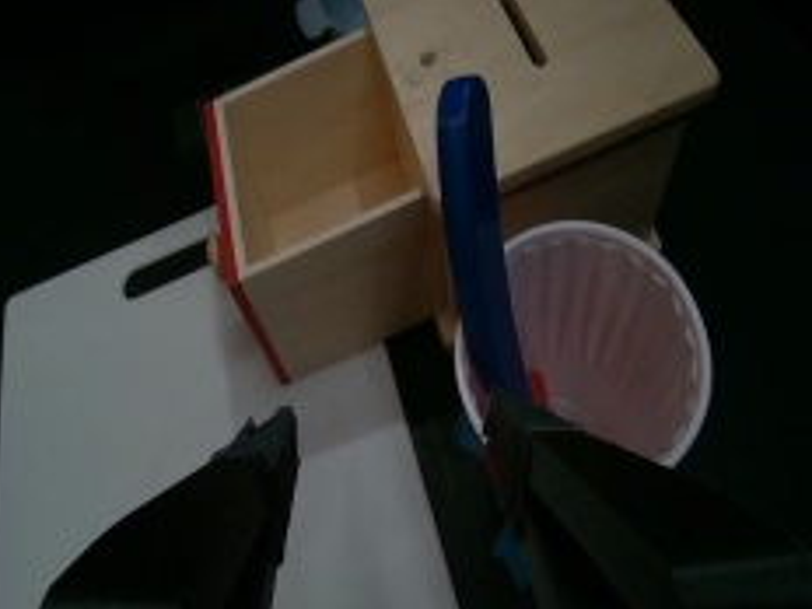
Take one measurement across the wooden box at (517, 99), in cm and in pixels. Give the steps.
Physical size ≈ 24.9 cm
Edge pixels: (220, 218), (688, 31)
Apparent size = √((688 − 220)² + (218 − 31)²) = 504 px
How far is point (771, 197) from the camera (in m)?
0.361
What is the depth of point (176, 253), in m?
0.425
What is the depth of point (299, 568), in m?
0.312
